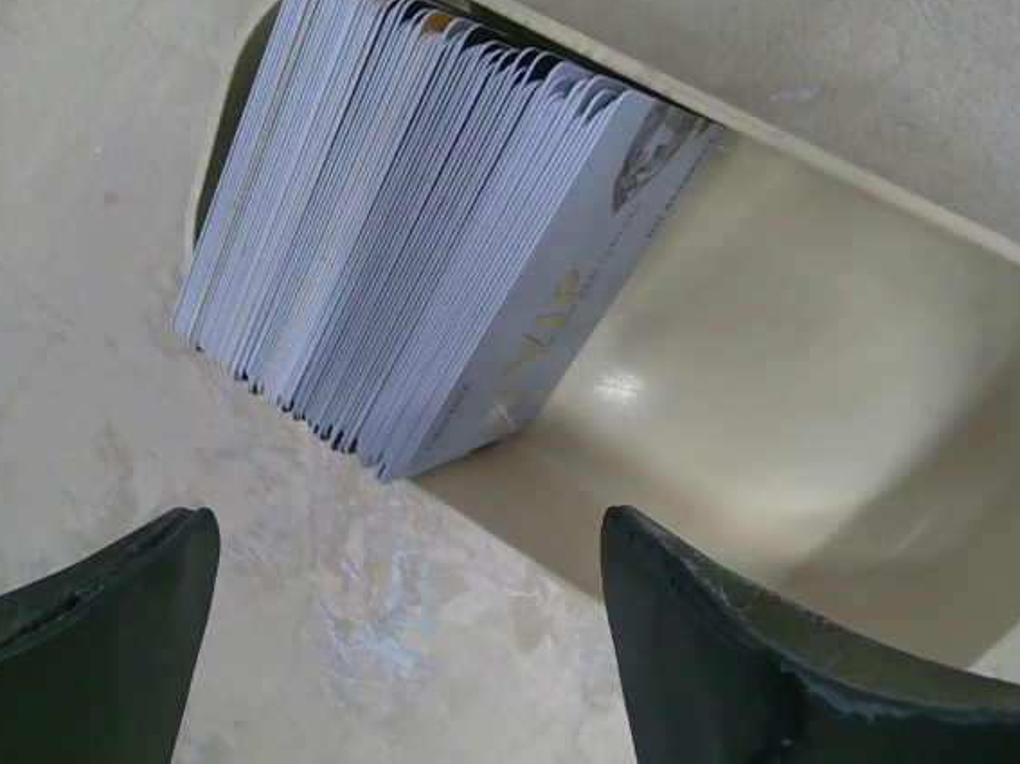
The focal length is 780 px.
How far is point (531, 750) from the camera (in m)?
0.247
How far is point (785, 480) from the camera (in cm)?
18.7
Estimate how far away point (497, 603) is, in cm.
23.3
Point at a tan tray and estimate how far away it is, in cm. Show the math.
Position in the image: (862, 398)
Edge pixels: (578, 584), (793, 138)
Size in pixels = sqrt((793 - 578)^2 + (584 - 138)^2) = 495 px
True size ≈ 10.2 cm
Depth = focal length * true size / size in pixels = 780 * 10.2 / 495 = 16.1 cm
